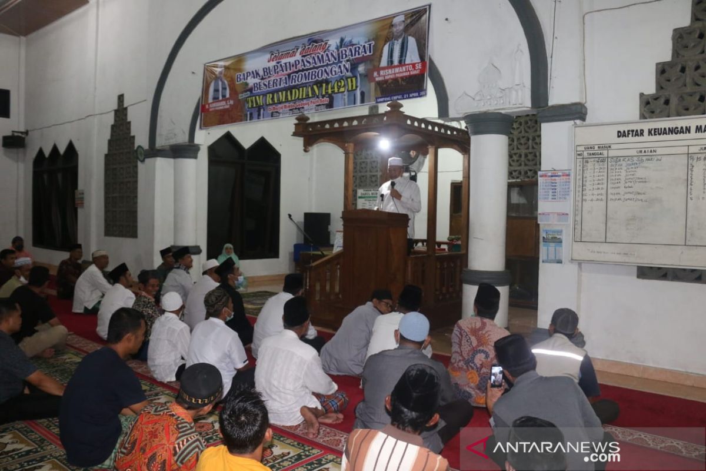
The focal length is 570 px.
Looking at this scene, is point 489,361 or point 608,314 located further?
point 608,314

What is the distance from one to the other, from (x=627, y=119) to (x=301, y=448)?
328 cm

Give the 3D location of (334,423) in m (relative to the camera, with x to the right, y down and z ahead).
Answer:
(-0.11, 1.10, 3.36)

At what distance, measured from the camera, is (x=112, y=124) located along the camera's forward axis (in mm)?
9352

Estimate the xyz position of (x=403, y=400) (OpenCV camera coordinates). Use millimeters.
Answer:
(154, 498, 1725)

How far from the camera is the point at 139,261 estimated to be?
8.73 meters

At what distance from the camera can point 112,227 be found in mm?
9438

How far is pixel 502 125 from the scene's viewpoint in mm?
4832

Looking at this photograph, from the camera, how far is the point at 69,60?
10516 millimetres

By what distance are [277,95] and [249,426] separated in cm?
522

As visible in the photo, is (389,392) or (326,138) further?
(326,138)

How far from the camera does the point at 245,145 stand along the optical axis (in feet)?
31.8

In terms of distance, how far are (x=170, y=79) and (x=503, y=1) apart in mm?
5006

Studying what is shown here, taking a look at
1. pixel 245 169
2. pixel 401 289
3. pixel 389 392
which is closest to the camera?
pixel 389 392

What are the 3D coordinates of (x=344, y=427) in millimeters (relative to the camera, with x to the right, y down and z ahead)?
(-50, 1116, 3330)

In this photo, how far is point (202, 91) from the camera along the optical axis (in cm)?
737

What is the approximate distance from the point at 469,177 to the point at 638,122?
2.09 m

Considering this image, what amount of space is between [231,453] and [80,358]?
385cm

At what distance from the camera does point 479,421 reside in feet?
11.0

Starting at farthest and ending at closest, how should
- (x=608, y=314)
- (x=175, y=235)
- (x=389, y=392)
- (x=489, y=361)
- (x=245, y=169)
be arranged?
1. (x=245, y=169)
2. (x=175, y=235)
3. (x=608, y=314)
4. (x=489, y=361)
5. (x=389, y=392)

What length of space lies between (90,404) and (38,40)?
11509 millimetres

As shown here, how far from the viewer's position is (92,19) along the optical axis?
9.83m

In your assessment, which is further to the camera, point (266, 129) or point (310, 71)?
point (266, 129)
